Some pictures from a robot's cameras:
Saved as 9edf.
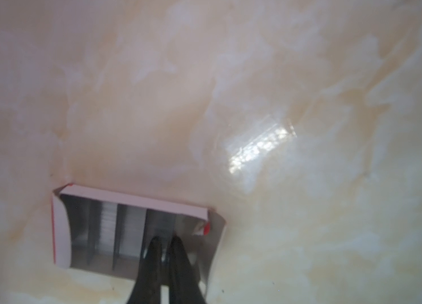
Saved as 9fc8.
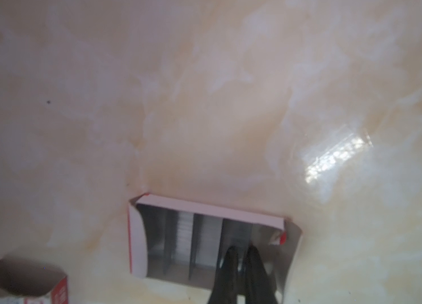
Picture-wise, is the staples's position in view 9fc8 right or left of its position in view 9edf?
right
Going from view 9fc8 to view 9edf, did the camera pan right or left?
right
